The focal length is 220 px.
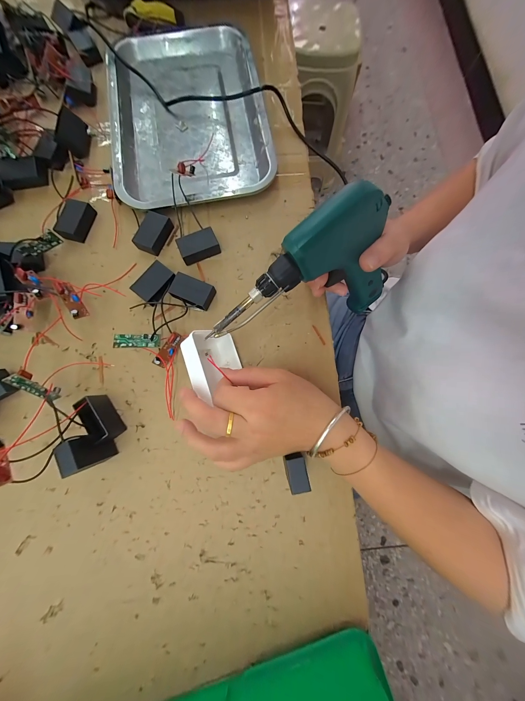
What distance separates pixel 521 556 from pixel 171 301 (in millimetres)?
394

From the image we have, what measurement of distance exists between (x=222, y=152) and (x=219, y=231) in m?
0.12

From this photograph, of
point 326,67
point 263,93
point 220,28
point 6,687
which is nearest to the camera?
point 6,687

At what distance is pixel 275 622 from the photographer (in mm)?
215

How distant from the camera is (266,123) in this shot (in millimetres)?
307

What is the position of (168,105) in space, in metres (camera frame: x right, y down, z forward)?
(-0.138, -0.359, 0.327)

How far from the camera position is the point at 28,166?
29.3 centimetres

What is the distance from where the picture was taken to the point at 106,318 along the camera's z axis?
27.2 centimetres

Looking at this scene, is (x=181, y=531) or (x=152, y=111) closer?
(x=181, y=531)

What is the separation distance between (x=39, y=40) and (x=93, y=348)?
44.2 cm

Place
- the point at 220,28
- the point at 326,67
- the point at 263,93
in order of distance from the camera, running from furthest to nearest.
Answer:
the point at 326,67
the point at 220,28
the point at 263,93

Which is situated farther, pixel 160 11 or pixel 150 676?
pixel 160 11

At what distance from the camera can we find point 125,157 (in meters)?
0.30

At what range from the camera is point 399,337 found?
233 mm

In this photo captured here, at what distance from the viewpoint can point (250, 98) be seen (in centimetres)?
31.0

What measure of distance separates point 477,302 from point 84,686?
481 mm

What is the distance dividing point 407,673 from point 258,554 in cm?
131.4

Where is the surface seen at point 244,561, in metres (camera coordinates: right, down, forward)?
(-0.019, 0.214, 0.226)

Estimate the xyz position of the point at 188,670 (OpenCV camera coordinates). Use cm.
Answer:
(-6.9, 29.6, 20.7)

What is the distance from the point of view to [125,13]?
1.176 ft

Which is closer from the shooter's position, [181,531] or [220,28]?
[181,531]

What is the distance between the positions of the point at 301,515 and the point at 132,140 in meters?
0.53

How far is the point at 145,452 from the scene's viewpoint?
24.4 centimetres
